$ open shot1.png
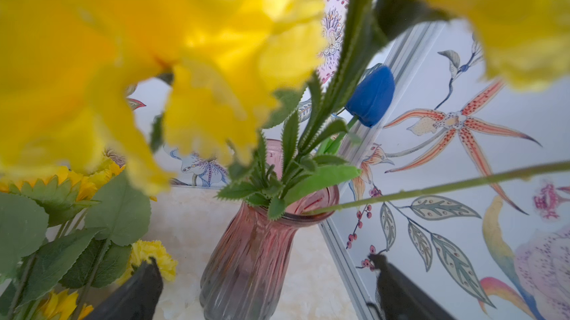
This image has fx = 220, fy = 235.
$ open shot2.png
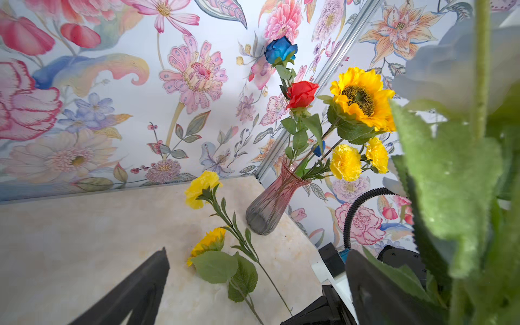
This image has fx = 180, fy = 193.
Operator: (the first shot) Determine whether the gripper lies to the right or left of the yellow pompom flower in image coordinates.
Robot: right
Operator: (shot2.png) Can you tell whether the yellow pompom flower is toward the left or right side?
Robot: right
